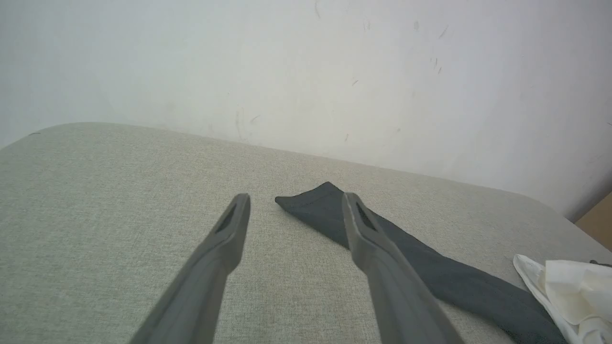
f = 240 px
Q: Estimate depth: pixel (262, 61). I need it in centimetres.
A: 47.7 cm
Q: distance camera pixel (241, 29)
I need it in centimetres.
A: 44.2 cm
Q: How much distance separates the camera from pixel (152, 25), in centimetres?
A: 42.2 cm
